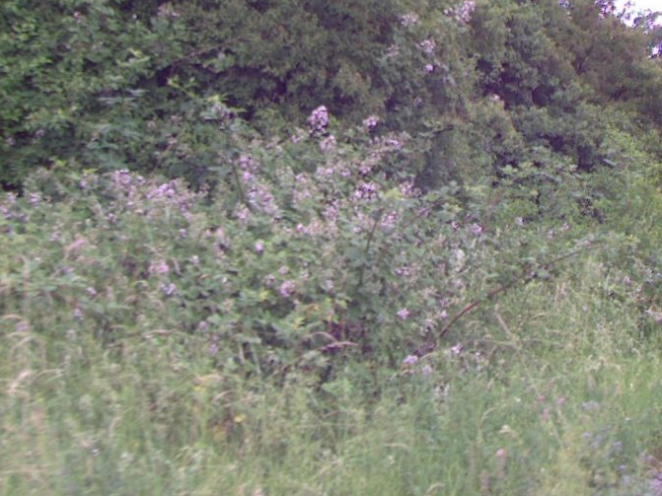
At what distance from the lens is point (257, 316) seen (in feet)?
18.7

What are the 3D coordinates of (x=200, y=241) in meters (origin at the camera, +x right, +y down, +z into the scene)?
(-0.81, -0.04, 6.07)

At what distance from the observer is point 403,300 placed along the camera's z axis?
6.27 metres

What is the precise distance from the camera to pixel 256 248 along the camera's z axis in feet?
19.5

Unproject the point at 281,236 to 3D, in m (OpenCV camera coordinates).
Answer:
(-0.29, -0.07, 5.83)

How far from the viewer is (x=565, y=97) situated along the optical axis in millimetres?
17412

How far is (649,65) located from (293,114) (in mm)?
11784

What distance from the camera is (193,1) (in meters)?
9.03

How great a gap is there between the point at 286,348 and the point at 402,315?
40.5 inches

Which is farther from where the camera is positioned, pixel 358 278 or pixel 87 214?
pixel 87 214

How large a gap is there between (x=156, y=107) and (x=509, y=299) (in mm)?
3651

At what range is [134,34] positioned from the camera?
29.2 ft

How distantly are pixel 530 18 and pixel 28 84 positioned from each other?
1061 cm

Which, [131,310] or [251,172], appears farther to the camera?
[251,172]

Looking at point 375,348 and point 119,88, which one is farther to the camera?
point 119,88

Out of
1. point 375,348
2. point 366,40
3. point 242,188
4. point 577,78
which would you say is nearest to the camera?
point 375,348

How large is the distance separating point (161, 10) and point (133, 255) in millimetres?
3194

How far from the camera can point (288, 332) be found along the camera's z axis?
4.99 m

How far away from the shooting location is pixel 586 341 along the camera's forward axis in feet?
24.4

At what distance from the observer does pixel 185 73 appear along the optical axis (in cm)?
917

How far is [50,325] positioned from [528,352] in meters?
4.16

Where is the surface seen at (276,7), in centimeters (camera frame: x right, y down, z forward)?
(-48, -204, 855)

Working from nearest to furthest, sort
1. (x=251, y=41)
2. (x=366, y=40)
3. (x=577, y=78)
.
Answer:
(x=251, y=41)
(x=366, y=40)
(x=577, y=78)
